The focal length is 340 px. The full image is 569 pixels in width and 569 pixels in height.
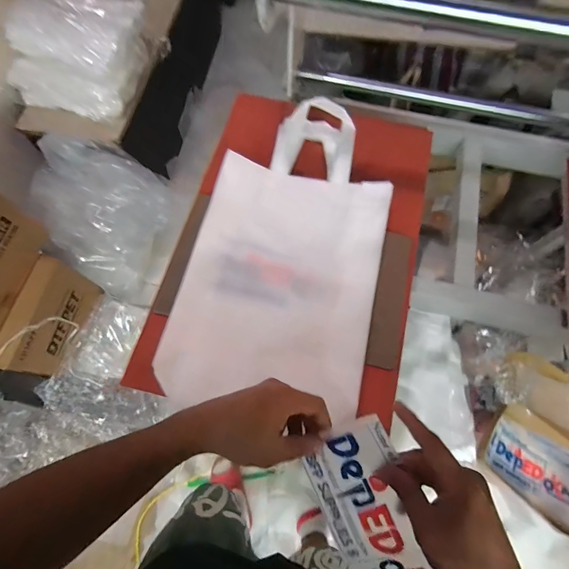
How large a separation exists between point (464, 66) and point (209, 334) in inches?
71.25

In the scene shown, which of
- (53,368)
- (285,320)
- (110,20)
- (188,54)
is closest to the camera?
(285,320)

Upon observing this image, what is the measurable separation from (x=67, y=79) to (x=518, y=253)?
5.519ft

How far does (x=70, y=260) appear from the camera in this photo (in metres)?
1.29

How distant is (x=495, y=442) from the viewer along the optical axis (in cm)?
85.5

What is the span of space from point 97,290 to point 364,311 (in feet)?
4.19

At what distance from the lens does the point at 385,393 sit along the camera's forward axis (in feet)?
1.59

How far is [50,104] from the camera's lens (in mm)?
1251

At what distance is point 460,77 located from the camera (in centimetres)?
160.1

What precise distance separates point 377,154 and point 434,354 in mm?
537

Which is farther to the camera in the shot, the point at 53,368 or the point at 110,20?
the point at 53,368

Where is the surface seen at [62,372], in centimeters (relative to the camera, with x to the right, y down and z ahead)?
(-80.9, 32.0, 122.9)

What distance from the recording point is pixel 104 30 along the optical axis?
1102mm

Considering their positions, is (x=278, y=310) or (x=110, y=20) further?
(x=110, y=20)

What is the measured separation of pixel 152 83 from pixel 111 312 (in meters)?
1.01

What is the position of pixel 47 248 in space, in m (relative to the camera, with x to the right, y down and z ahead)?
(-0.860, -0.130, 1.221)

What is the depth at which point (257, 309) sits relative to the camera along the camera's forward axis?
0.54 meters

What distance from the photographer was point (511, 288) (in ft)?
3.29

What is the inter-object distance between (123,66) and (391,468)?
1.41m

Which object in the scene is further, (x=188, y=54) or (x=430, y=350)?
(x=188, y=54)

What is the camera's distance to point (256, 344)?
52.3 cm

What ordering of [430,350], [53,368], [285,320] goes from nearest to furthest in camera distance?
[285,320] → [430,350] → [53,368]

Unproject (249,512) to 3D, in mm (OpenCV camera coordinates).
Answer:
(-125, 817, 1207)
